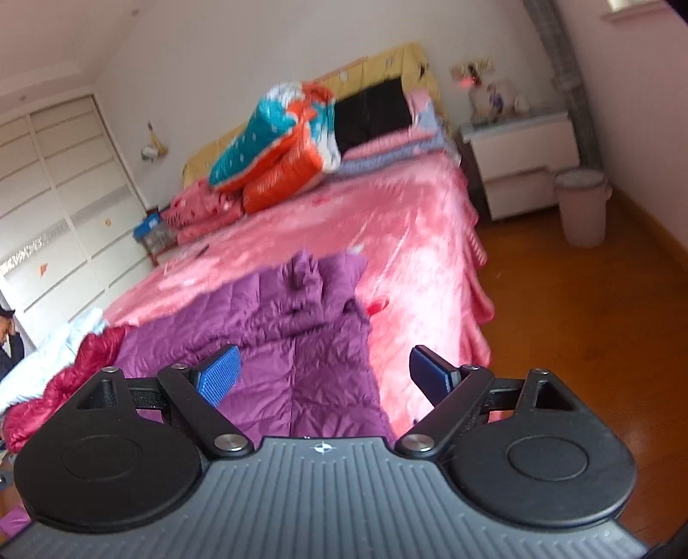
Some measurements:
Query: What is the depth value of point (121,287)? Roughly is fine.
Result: 231cm
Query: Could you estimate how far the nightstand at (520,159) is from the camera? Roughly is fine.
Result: 106cm
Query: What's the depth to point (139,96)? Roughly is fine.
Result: 190cm
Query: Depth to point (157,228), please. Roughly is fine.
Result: 239cm
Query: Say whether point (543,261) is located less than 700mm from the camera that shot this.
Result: no
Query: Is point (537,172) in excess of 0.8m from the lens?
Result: yes
